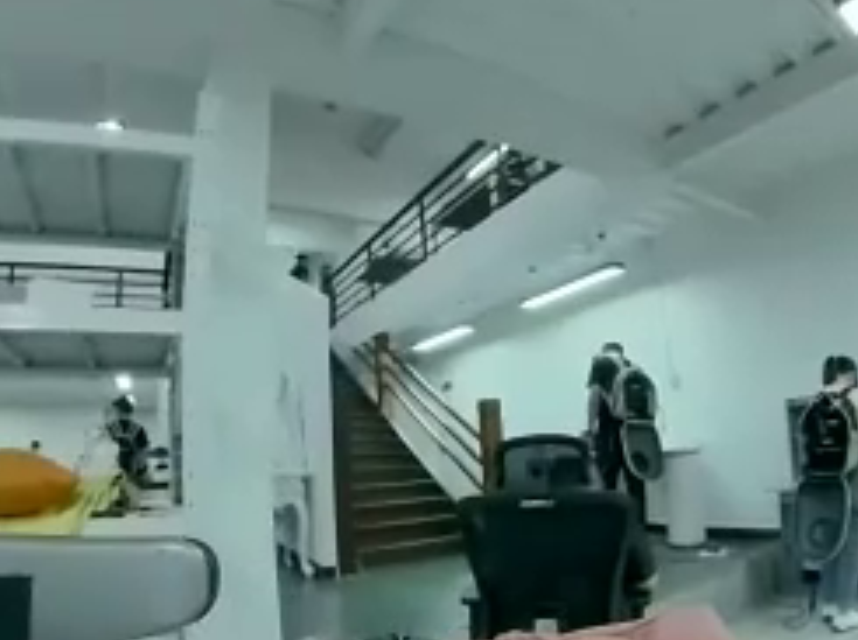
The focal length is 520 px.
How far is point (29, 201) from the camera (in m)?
1.214
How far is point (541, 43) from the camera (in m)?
2.131
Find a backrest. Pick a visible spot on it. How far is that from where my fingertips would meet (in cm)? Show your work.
Where the fingertips would meet: at (381, 634), depth ~ 10.7 cm
Backrest: at (541, 550), depth ~ 151.1 cm
Forward = object depth - fingertip depth = 151.1 - 10.7 = 140.4 cm
Right of the fingertips ~ 38.5 cm
Down from the fingertips ~ 43.6 cm
Straight-line distance = sqrt(forward**2 + right**2 + down**2) = sqrt(140.4**2 + 38.5**2 + 43.6**2) = 152.0 cm
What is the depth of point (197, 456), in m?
1.421
